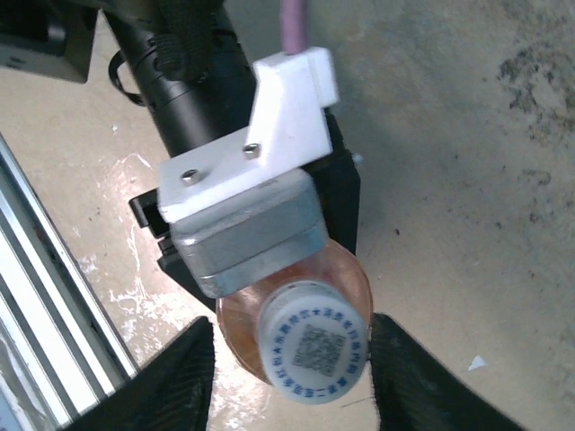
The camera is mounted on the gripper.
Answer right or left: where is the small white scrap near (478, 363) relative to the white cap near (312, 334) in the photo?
Right.
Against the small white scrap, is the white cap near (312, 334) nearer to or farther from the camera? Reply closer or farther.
Closer.
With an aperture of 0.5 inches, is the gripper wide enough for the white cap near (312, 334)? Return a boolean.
False
